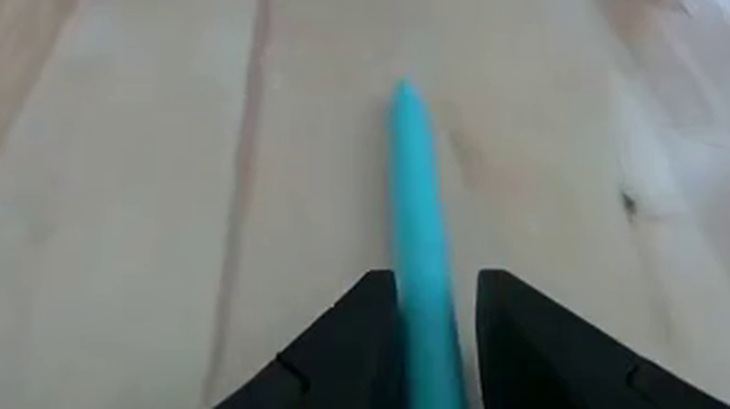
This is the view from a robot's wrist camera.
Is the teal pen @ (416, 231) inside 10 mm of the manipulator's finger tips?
no

